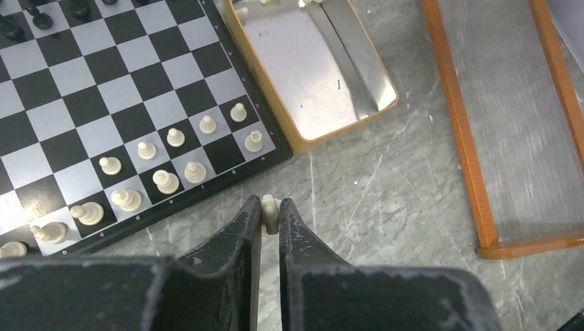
what is distance of the point at 9,15 to the camera
a. 15.6 centimeters b. 29.3 centimeters c. 103.4 centimeters d. 55.0 centimeters
Answer: b.
The point at 52,204 or the point at 462,241: which one is farther away from the camera?
a. the point at 462,241 b. the point at 52,204
Answer: a.
How far is the point at 237,145 from where the picture was taken?
a. 149.2 centimeters b. 68.4 centimeters c. 31.4 centimeters
Answer: c.
Looking at this photo, is the point at 459,120 farther from the camera than the point at 61,68?
a. Yes b. No
Answer: a.
how far is the point at 237,145 from the point at 61,68 in real life
a. 5.6 centimeters b. 18.0 centimeters c. 10.1 centimeters d. 32.1 centimeters
Answer: b.
Estimate, in the real 3D scene, the distance from the point at 459,120 to the point at 163,202.
a. 69.3 centimeters b. 32.9 centimeters c. 7.4 centimeters d. 15.6 centimeters
Answer: b.
